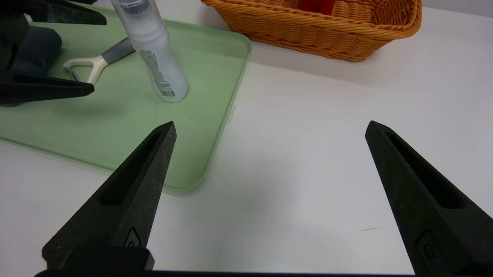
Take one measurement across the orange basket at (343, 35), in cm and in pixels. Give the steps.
Actual size ≈ 25.3 cm
Opposite edges: (233, 30), (417, 30)
Size in pixels = 417 − 233 = 184 px
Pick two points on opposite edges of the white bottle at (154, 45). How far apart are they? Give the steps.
Actual size ≈ 3.6 cm
Opposite edges: (139, 53), (169, 39)
Size in pixels = √((169 − 139)² + (53 − 39)²) = 33 px
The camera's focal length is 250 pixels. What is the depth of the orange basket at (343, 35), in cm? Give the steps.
Depth = focal length × actual size / size in pixels = 250 × 25.3 / 184 = 34.4 cm
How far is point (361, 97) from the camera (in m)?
0.361
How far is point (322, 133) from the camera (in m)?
0.336
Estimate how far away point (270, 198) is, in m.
0.298
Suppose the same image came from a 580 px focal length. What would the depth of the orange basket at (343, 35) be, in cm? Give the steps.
Depth = focal length × actual size / size in pixels = 580 × 25.3 / 184 = 79.8 cm
